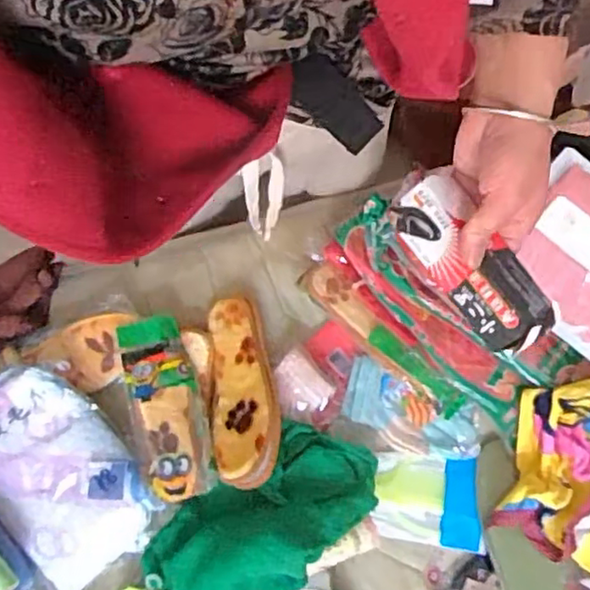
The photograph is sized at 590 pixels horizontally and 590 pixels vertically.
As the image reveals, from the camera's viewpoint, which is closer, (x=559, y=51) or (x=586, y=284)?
(x=559, y=51)

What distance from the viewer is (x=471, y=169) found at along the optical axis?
43.8cm

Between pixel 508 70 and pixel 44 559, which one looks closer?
pixel 508 70

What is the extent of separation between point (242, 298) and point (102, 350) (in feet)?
0.509

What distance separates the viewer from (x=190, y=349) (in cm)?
66.0

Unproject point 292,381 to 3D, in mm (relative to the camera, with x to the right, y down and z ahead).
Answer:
(-2, 87, 654)

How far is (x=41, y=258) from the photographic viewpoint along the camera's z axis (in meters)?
0.681

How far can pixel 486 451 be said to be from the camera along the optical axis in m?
0.661

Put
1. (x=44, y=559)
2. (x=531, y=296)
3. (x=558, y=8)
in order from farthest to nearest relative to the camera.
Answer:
(x=44, y=559), (x=531, y=296), (x=558, y=8)

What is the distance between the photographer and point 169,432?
62.3cm

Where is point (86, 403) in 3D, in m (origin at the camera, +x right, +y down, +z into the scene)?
(-0.203, 0.105, 0.626)

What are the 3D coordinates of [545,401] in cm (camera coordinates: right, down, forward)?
(24.7, 10.5, 63.9)

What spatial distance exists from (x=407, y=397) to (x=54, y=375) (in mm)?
352

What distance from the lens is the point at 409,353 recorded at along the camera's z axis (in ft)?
2.148

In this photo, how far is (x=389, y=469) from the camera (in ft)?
2.196

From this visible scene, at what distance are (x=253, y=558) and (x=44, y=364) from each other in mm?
269

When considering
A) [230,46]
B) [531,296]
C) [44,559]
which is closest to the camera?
[230,46]

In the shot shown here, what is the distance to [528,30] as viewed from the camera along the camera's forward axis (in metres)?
0.393

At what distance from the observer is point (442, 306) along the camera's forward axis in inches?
25.40

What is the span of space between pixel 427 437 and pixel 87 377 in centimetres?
35.4

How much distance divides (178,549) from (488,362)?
35.3cm

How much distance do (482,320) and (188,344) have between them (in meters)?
0.321

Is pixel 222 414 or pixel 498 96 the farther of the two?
pixel 222 414
